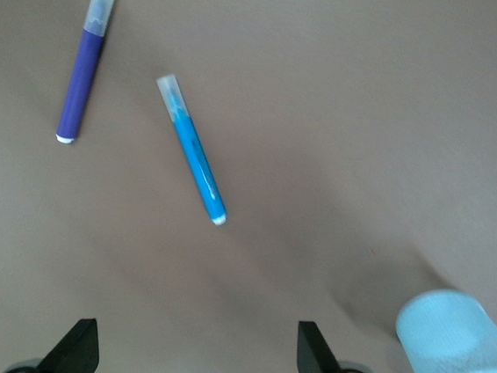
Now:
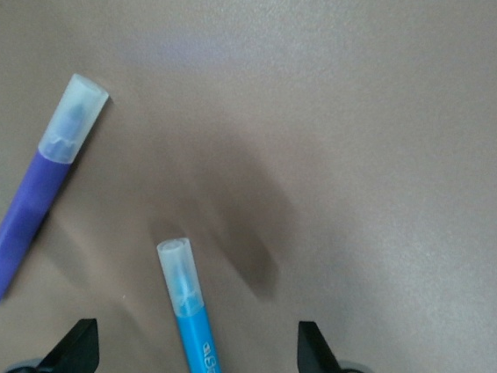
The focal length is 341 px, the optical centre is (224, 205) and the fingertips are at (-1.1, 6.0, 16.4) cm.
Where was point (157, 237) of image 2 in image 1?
[156, 76]
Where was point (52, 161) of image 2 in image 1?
[92, 33]
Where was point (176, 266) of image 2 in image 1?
[168, 91]
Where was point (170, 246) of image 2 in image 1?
[163, 78]
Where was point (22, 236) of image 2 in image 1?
[83, 86]
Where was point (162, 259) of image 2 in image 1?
[159, 86]
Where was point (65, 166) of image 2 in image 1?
[100, 38]
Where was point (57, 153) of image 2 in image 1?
[94, 28]
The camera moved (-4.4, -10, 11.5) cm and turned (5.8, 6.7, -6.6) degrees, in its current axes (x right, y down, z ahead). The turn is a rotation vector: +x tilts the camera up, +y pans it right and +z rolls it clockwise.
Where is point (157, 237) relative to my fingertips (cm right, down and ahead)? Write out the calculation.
Same point in image 1: (156, 76)
Lens distortion: small
With the camera's turn undone = (156, 76) rotated by (-5.8, -6.7, 6.6) degrees = (130, 102)
Shift in y = 102 − 237 = -135 px
Pixels from centre = 102 − 205 = -103 px
Depth = (focal length × move down − pixels from centre × move ahead) / shift = (341 × (-10) − (-103) × 11.5) / (-135) = (-3410 − (-1184.5)) / (-135) = -2225.5 / (-135) = 16.5 cm
Right of the camera = (x − centre x) × depth / focal length = (157 − 224) × 16.5 / 341 = -3.2 cm
Down from the camera = (y − centre y) × depth / focal length = (237 − 205) × 16.5 / 341 = 1.5 cm
From the fingertips = (right, down, depth) − fingertips = (-3.2, 1.5, 16.5) − (-1.1, 6.0, 16.4) = (-2.1, -4.5, 0.1) cm
Between the fingers? no
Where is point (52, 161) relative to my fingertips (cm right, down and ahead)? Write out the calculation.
Same point in image 1: (92, 33)
Lens distortion: small
With the camera's turn undone = (92, 33) rotated by (-5.8, -6.7, 6.6) degrees = (71, 51)
Shift in y = 51 − 161 = -110 px
Pixels from centre = 51 − 205 = -154 px
Depth = (focal length × move down − pixels from centre × move ahead) / shift = (341 × (-10) − (-154) × 11.5) / (-110) = (-3410 − (-1771)) / (-110) = -1639 / (-110) = 14.9 cm
Right of the camera = (x − centre x) × depth / focal length = (52 − 224) × 14.9 / 341 = -7.5 cm
Down from the camera = (y − centre y) × depth / focal length = (161 − 205) × 14.9 / 341 = -1.9 cm
From the fingertips = (right, down, depth) − fingertips = (-7.5, -1.9, 14.9) − (-1.1, 6.0, 16.4) = (-6.4, -7.9, -1.5) cm
Between the fingers? no
